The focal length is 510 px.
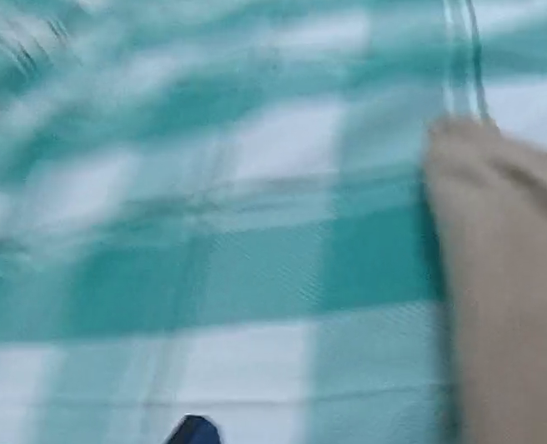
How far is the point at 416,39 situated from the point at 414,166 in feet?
0.532

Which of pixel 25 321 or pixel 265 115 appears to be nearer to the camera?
pixel 25 321

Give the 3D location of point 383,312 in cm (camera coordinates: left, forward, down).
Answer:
(-5.3, 24.3, 4.4)

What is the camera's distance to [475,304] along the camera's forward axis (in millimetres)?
174

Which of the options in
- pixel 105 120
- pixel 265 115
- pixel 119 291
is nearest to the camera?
pixel 119 291

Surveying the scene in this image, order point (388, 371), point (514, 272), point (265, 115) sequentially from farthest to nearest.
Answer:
point (265, 115) > point (388, 371) > point (514, 272)

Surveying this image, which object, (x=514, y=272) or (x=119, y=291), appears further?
(x=119, y=291)

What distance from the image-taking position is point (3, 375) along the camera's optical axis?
311 millimetres

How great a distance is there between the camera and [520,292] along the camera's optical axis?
176 millimetres

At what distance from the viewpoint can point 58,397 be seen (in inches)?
11.02

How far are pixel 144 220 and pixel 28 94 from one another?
1.261ft

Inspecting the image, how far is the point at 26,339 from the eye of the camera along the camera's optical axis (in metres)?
0.325

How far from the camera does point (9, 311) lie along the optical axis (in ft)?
1.156

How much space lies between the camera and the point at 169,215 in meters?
0.348

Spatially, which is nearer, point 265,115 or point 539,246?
point 539,246

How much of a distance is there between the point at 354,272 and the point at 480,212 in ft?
0.264

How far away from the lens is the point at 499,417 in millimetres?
147

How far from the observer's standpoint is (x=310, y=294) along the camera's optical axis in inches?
10.48

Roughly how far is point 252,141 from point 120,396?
19.5cm

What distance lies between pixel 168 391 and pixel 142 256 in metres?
0.103

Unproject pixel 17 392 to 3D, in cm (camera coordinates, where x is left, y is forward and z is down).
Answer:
(17.5, 29.5, 10.1)

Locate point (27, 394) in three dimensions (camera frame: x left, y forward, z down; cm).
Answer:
(16.4, 29.1, 10.1)

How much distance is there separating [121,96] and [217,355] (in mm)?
333
